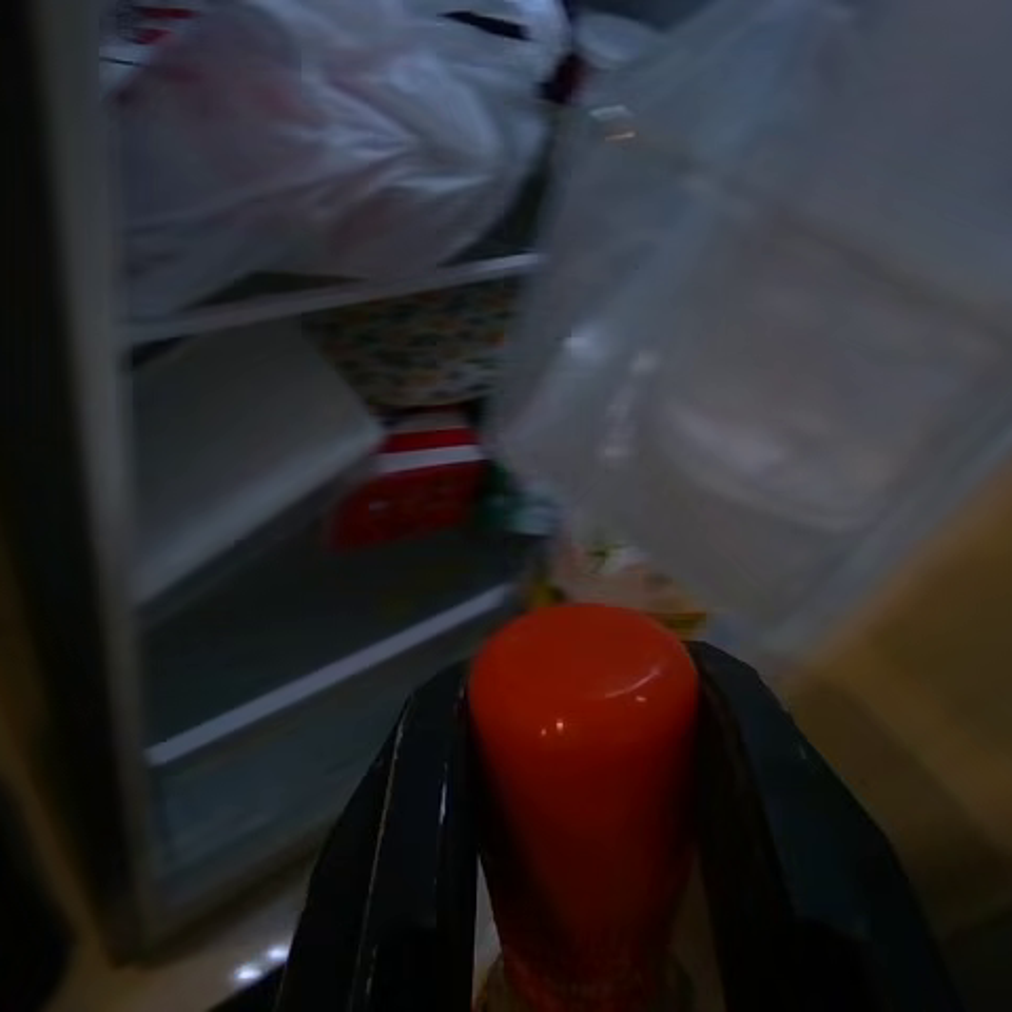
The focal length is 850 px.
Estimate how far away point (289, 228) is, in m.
0.386
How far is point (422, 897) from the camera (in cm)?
6.8
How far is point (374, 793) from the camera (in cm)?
7.8
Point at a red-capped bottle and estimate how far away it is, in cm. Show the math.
Position in the image: (580, 726)
Opposite edges: (488, 807), (690, 807)
Span in the image = 690 - 488 = 202 px
Actual span ≈ 2.1 cm
Depth = focal length · actual span / span in the image = 850 · 2.1 / 202 = 8.8 cm
